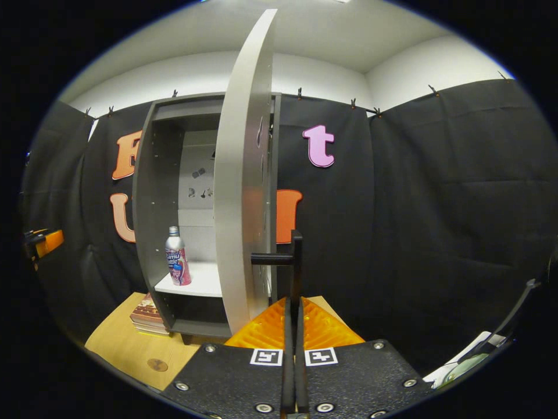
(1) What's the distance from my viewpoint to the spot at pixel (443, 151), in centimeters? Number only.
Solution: 18
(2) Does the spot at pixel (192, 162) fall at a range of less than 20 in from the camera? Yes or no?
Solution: yes
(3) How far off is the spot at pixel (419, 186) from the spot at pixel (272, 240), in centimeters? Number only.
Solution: 25
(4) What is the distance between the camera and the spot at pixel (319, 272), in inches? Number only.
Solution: 12
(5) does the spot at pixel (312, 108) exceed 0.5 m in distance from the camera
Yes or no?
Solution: no
